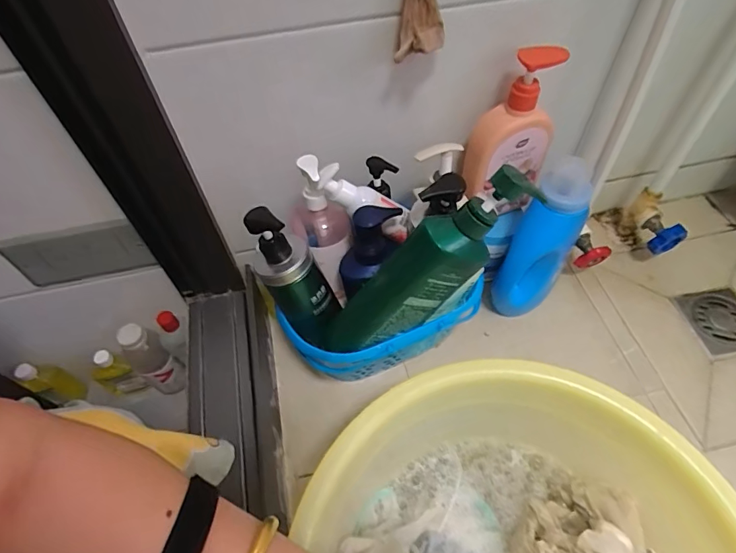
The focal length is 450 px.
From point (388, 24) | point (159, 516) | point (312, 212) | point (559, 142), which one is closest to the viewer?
point (159, 516)

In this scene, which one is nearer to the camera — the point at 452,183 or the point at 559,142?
the point at 452,183

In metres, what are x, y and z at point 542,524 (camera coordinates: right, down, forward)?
(0.173, 0.246, 0.453)

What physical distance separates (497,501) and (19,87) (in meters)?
0.611

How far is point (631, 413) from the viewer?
415mm

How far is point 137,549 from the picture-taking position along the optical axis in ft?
0.819

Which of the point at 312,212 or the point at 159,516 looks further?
the point at 312,212

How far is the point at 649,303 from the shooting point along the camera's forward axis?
69.2 centimetres

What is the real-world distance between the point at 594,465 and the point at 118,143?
63.2cm

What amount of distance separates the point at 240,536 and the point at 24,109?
16.28 inches

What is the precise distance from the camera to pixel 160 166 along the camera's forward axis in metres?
0.509

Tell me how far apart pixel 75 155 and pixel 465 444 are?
527mm

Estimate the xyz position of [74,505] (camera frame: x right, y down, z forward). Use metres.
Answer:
(-0.155, 0.121, 0.241)

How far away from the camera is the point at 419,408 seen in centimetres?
45.0

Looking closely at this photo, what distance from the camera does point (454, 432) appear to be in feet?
1.695

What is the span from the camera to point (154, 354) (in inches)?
31.13

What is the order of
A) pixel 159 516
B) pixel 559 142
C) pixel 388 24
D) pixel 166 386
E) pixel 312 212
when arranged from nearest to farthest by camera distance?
pixel 159 516, pixel 388 24, pixel 312 212, pixel 559 142, pixel 166 386

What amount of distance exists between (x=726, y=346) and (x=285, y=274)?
63.2cm

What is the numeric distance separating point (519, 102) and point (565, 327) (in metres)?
0.332

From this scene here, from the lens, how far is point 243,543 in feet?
0.895

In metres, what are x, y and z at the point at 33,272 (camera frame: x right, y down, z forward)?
(-0.429, -0.006, 0.583)

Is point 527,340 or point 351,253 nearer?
point 351,253

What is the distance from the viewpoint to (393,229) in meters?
0.518
